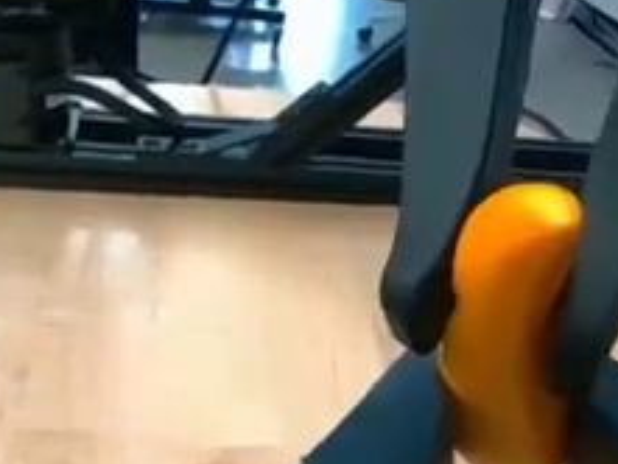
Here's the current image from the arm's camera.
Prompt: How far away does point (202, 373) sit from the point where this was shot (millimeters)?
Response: 368 mm

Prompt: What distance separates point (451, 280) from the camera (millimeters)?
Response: 84 mm

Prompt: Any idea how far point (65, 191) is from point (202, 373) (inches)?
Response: 6.7 in

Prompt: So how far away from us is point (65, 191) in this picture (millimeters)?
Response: 495 mm

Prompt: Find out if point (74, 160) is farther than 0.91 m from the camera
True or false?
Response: False

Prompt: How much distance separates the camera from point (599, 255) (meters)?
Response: 0.079 m

